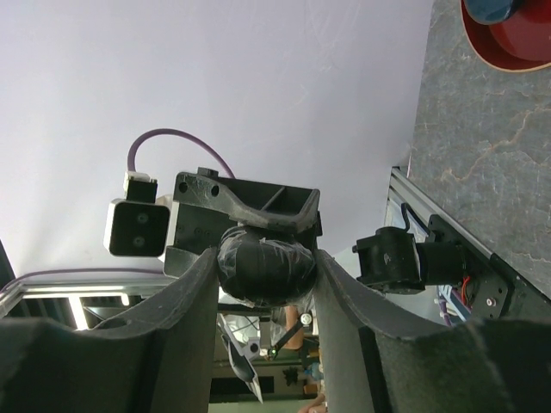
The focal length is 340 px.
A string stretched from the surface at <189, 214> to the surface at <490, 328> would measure 227 mm.
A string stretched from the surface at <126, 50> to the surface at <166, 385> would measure 717 mm.
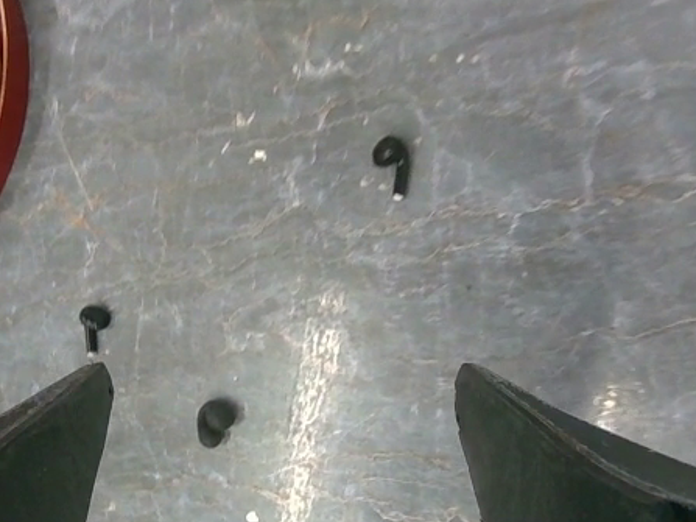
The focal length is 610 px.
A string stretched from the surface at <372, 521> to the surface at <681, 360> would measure 163 mm.
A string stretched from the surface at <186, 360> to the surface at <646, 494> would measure 307 mm.
